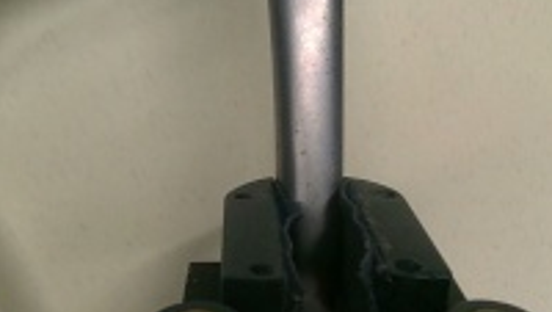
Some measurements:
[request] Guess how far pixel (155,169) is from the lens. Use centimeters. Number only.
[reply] 12.4
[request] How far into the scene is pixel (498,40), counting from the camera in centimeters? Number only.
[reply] 14.6
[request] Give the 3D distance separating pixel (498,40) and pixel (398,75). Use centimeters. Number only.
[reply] 2.7
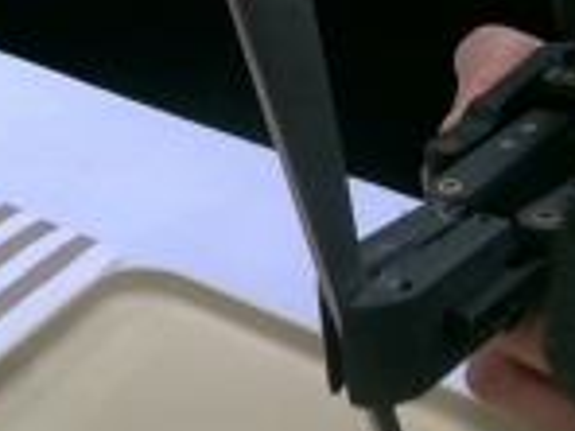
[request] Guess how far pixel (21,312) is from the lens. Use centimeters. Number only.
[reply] 34.1
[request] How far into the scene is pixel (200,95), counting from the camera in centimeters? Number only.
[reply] 115.2
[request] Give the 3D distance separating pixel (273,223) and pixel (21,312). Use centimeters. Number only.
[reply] 17.4
